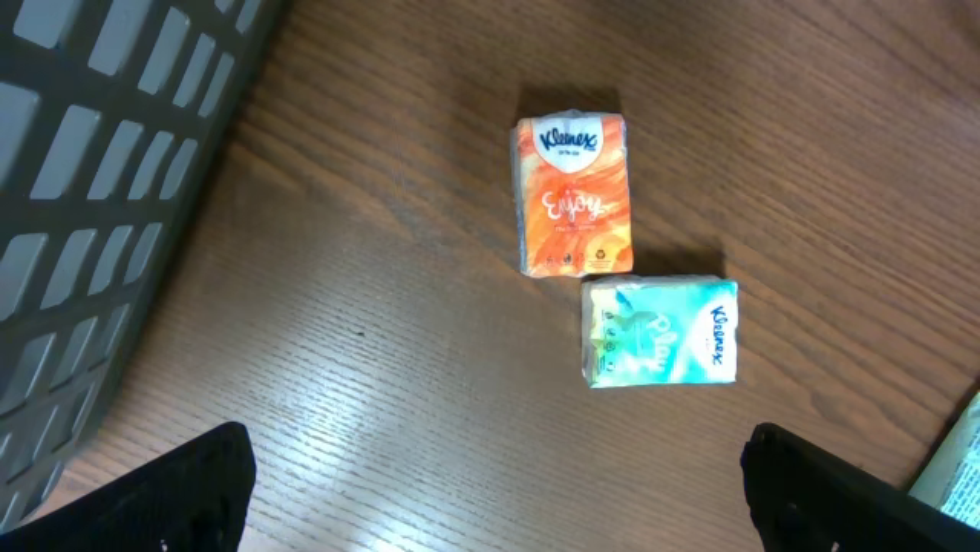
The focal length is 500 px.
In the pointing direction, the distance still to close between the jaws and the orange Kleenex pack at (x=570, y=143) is sixteen centimetres.
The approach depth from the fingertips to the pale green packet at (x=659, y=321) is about thirteen centimetres.
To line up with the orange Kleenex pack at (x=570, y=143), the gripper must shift right.
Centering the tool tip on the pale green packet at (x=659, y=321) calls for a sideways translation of eight centimetres right.
